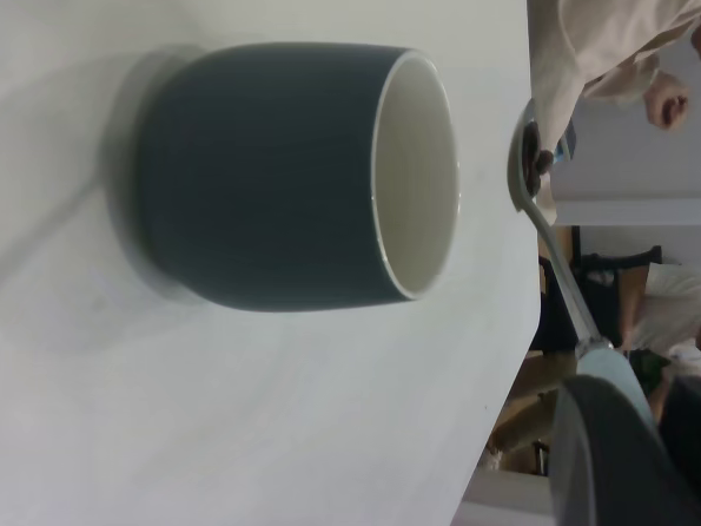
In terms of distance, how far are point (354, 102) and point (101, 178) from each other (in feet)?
0.303

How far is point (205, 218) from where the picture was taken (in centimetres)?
21.8

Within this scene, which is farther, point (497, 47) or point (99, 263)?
point (497, 47)

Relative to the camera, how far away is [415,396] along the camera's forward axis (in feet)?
1.663

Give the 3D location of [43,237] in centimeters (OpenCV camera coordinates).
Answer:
(-9.1, -0.8, 21.7)

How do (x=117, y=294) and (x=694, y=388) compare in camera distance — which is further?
(x=117, y=294)

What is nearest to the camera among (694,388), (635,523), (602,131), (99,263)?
(635,523)

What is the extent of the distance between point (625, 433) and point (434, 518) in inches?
19.06

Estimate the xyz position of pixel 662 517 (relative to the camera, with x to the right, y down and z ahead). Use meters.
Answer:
(0.034, 0.028, 0.080)

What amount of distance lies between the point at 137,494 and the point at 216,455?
0.151 feet

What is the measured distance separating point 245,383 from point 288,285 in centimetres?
10.8

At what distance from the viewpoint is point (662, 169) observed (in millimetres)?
2051

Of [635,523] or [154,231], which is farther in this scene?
[154,231]

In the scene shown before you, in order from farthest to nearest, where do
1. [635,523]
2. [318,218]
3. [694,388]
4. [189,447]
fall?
[189,447] > [318,218] > [694,388] > [635,523]

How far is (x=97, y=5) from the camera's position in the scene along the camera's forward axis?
23.3 centimetres

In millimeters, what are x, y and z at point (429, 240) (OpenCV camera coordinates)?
(28, -8, 255)

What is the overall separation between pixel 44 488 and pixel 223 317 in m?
0.099

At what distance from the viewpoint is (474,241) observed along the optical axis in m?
0.616

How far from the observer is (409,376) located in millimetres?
492

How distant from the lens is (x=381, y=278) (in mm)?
205

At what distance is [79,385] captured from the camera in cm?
23.1

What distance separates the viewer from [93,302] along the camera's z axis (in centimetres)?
23.6

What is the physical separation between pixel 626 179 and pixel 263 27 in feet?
6.517
